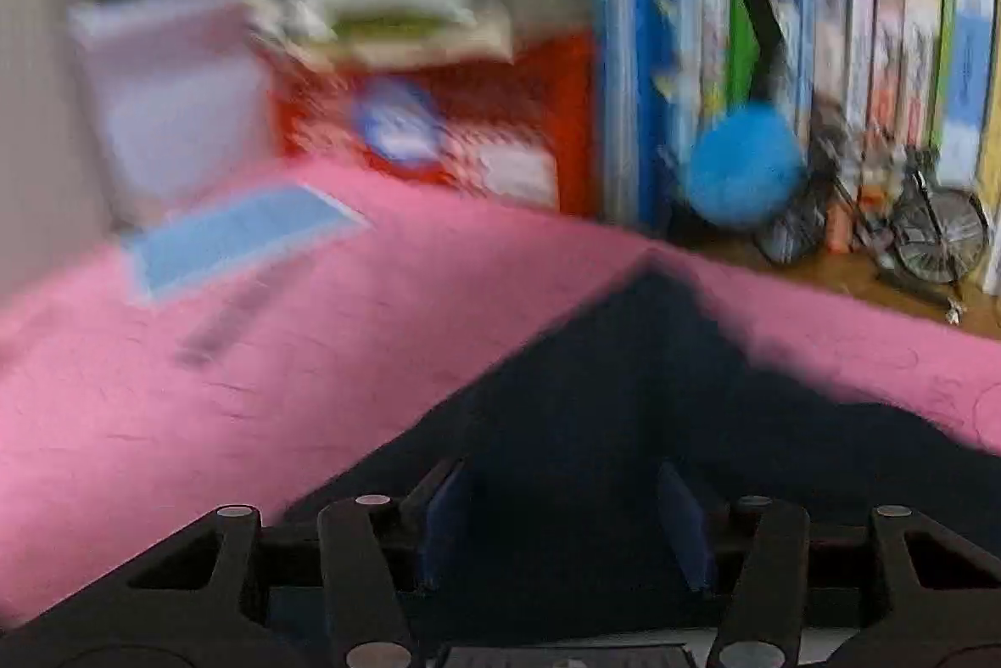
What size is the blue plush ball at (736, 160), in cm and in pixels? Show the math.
Physical size ≈ 6.3 cm
Opposite edges: (711, 128), (776, 211)
Apparent size = sqrt((776 - 711)^2 + (211 - 128)^2) = 105 px
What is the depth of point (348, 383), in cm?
29.3
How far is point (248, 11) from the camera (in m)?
0.513
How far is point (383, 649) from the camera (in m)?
0.057
